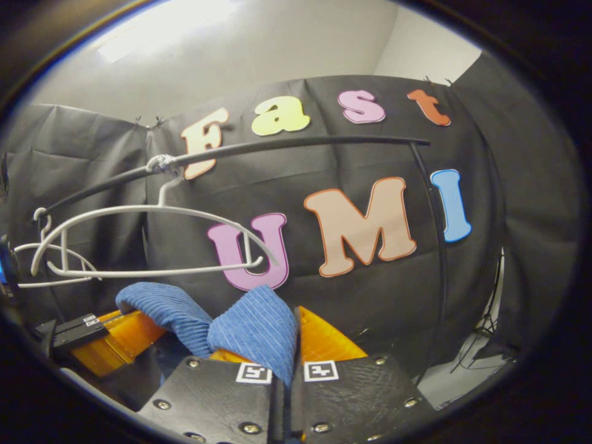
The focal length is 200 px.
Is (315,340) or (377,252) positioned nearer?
(315,340)

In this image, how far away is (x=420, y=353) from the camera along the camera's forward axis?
52.1 cm

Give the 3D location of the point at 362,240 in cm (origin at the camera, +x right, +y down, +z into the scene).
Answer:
(21.0, 6.6, 59.0)

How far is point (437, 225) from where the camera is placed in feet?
1.021

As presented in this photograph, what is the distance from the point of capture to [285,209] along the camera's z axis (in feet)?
2.050

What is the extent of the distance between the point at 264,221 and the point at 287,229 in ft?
0.259

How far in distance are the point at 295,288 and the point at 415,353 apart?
633mm

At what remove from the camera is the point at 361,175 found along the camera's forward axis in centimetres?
61.4

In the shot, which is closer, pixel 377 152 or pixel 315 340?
pixel 315 340

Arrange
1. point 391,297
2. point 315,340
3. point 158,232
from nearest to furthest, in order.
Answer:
point 315,340 → point 391,297 → point 158,232

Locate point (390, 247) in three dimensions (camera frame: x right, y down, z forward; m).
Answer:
(0.309, 0.092, 0.584)

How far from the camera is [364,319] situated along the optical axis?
0.566m

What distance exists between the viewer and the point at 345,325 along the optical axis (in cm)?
57.0

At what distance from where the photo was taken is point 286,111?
697 millimetres

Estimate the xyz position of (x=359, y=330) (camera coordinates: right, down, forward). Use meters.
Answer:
(0.225, 0.422, 0.562)

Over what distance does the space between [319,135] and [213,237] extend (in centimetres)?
56.9

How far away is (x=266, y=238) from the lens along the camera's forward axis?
616 millimetres

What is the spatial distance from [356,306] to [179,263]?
0.650m

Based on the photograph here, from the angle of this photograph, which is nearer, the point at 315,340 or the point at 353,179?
the point at 315,340

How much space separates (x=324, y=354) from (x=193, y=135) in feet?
3.164

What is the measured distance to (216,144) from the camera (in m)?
0.704

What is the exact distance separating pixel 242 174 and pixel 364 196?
42.5 centimetres

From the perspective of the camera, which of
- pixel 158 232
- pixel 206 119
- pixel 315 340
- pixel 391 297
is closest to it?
pixel 315 340
